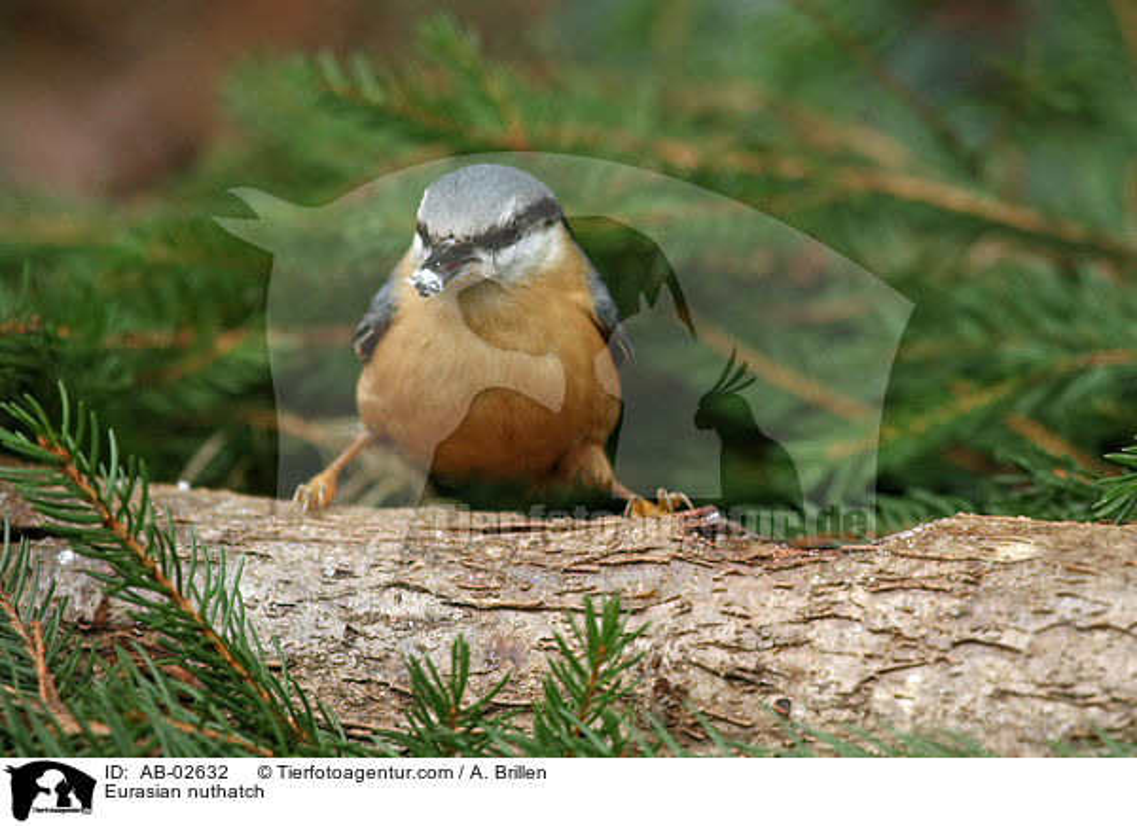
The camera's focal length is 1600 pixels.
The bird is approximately 2 inches in width.
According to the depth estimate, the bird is 13 inches from the camera.
